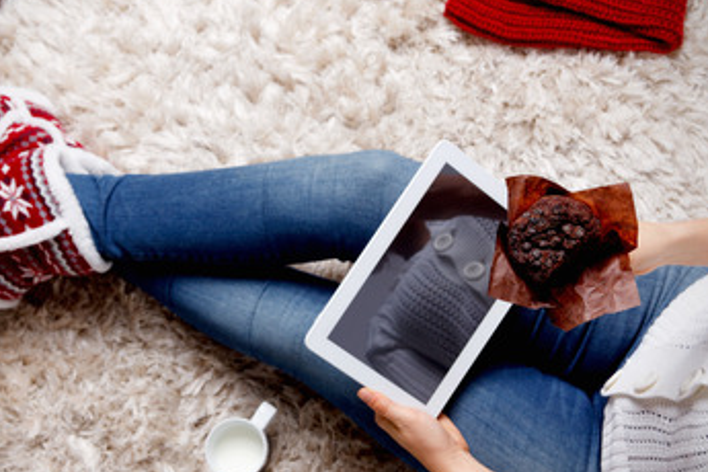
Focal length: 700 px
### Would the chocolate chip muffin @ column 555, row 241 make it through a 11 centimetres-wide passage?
yes

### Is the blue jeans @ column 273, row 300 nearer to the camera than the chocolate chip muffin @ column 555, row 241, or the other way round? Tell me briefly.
That's the chocolate chip muffin.

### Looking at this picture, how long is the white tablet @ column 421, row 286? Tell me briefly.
About 22.9 centimetres, I think.

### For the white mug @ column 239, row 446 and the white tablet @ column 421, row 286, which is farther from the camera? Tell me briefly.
Looks like the white mug.

